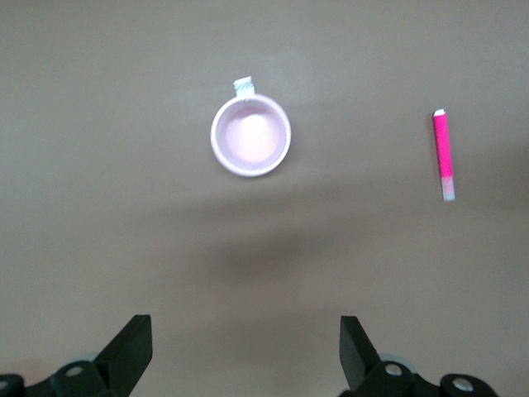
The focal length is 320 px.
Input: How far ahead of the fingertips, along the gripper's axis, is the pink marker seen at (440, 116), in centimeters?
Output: About 30.2 centimeters.
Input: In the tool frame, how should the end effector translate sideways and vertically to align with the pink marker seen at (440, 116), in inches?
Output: 10.0 inches right / 6.2 inches up.
